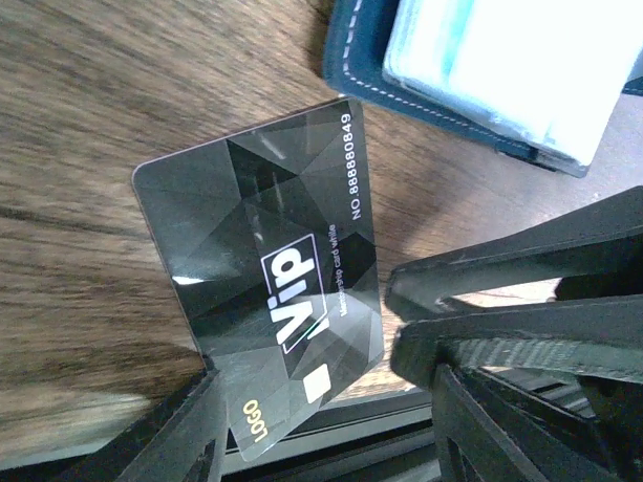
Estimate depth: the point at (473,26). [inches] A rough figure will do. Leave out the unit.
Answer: 3
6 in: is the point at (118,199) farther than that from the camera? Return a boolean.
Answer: false
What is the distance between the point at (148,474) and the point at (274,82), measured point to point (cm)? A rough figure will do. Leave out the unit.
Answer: 7
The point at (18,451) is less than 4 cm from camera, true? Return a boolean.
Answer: false
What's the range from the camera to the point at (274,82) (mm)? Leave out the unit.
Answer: 81
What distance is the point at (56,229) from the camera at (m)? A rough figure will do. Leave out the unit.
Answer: 0.07
